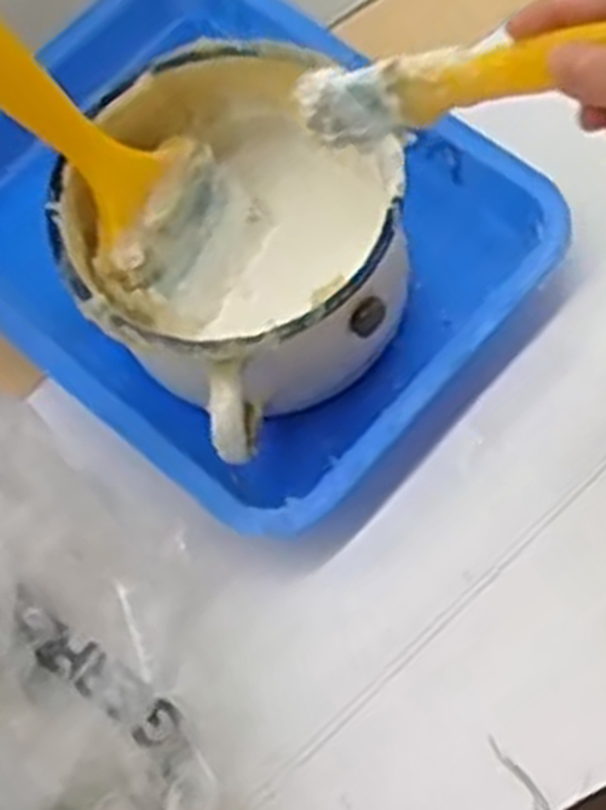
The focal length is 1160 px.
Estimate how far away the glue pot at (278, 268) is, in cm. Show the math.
Endpoints: (108, 92), (353, 385)
Real span ≈ 17.0 cm
Span in the image = √((353 − 108)² + (385 − 92)²) = 382 px
Distance from the camera = focal length × real span ÷ span in the image = 1160 × 17.0 ÷ 382 = 51.6 cm
